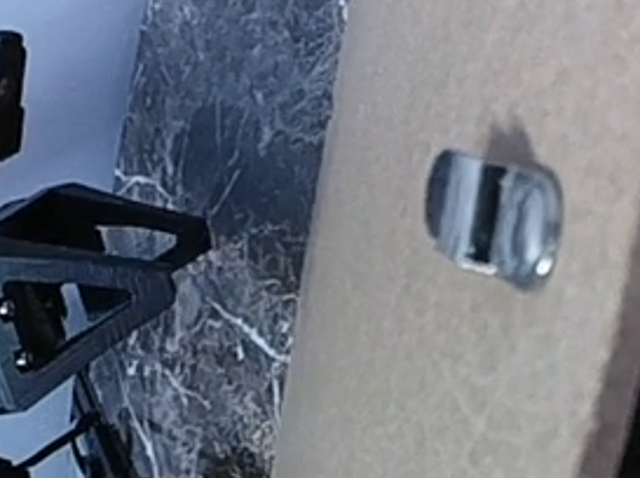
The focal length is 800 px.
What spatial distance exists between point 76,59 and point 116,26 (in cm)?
4.4

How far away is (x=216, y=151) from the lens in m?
0.451

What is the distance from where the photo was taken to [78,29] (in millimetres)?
652

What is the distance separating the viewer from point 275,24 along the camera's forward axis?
395 mm

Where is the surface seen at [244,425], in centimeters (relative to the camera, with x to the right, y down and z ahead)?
(-3.8, 9.2, 39.2)

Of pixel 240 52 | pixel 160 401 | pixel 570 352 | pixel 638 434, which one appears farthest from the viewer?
pixel 160 401

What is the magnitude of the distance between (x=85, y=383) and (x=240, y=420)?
36.9 centimetres

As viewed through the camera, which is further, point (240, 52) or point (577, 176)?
point (240, 52)

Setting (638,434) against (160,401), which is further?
(160,401)

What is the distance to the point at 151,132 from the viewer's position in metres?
0.572

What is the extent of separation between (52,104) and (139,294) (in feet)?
1.395

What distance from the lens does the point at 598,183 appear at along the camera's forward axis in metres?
0.052

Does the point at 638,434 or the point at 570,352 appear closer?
the point at 570,352

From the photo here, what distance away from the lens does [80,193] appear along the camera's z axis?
36.4 cm

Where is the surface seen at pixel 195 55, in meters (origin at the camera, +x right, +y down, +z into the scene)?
(-0.080, -0.117, 0.501)

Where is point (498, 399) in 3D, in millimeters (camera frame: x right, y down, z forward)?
(15, 13, 64)

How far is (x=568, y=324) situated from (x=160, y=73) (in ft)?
1.785

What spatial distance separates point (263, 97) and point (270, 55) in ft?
0.071

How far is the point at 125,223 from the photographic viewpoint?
358 millimetres

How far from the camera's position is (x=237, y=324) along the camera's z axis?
407mm

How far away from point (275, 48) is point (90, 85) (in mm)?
331

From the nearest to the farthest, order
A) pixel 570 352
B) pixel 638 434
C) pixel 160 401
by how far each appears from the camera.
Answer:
pixel 570 352, pixel 638 434, pixel 160 401

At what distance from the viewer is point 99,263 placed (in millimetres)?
288
